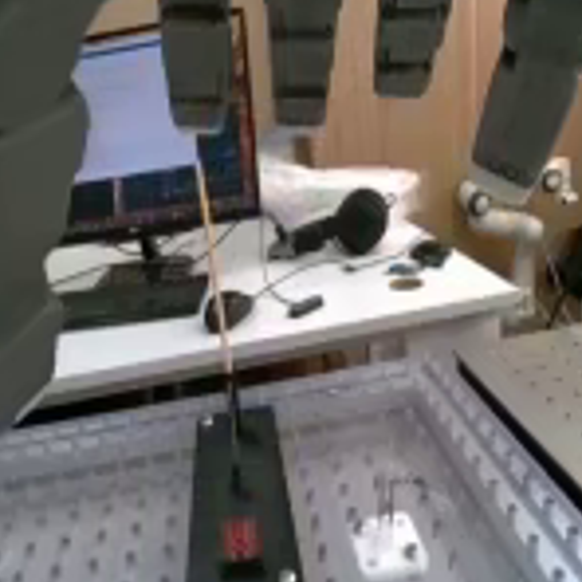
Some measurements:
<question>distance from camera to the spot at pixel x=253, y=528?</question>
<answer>Approx. 322 millimetres</answer>
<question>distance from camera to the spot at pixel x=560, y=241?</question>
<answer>Approx. 3075 millimetres</answer>
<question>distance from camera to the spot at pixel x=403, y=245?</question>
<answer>Approx. 1149 millimetres</answer>
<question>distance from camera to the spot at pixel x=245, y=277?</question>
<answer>Approx. 1093 millimetres</answer>
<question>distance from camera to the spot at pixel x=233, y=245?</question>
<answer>Approx. 1282 millimetres</answer>
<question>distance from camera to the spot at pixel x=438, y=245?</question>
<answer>Approx. 1061 millimetres</answer>
